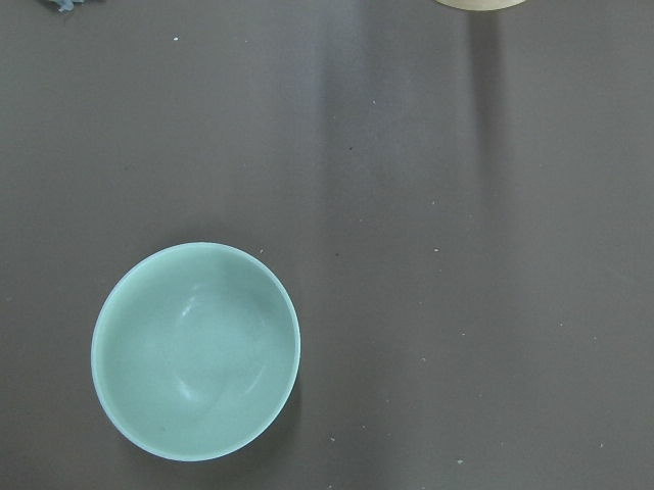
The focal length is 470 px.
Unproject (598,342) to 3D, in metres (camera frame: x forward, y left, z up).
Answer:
(0.336, -0.192, -0.071)

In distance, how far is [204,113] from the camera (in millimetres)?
394

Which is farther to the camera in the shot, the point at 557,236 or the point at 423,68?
the point at 423,68

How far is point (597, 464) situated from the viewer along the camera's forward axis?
0.320m

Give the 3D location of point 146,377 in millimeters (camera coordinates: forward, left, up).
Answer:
(331, 127, -94)

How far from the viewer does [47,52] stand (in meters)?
0.416

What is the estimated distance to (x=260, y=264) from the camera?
30.9 cm

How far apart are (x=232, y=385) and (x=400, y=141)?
226 millimetres

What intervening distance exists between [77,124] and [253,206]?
172mm

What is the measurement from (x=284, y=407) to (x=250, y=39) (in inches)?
11.92

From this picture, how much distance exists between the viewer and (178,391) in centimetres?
33.7

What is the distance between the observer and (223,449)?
0.941 ft

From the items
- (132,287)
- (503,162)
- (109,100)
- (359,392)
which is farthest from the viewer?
(109,100)

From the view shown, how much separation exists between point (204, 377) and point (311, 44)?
0.924 feet

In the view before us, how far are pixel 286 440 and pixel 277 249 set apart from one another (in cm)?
14.0

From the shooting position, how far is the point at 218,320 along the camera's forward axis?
352 millimetres

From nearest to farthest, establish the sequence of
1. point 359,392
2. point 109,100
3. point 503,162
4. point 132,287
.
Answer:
point 132,287, point 359,392, point 503,162, point 109,100

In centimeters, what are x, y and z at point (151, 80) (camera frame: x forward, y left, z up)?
(40.3, 15.1, 14.0)

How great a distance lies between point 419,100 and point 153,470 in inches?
13.61

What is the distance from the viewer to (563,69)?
1.240 feet

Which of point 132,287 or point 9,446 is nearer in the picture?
point 132,287

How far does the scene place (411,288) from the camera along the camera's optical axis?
0.353 meters

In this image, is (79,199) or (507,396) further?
(79,199)
